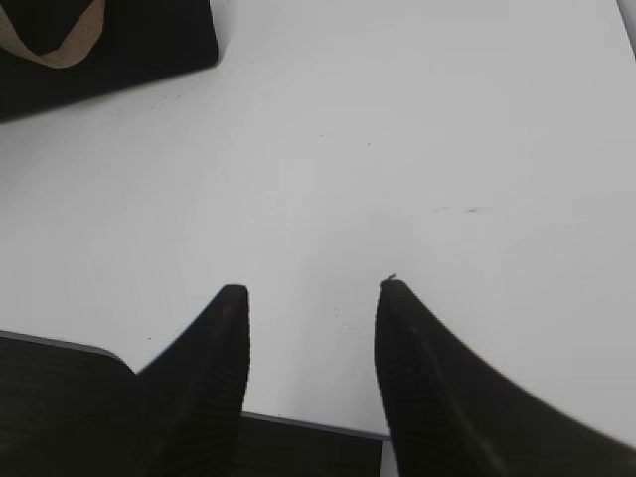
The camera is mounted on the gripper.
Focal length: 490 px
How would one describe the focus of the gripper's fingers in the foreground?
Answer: Soft and somewhat blurred
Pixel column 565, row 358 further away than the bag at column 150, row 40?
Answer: No
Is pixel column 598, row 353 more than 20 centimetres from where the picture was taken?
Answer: Yes
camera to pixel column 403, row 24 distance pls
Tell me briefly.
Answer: Depth: 52.3 centimetres.
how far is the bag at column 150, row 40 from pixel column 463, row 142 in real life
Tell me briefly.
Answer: It comes to 28.9 centimetres.
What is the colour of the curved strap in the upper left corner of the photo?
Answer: Tan or light brown
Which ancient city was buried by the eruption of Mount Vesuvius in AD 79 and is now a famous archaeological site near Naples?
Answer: The ancient city was Pompeii.
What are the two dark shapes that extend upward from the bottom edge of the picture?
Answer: They are the two fingers of the gripper.
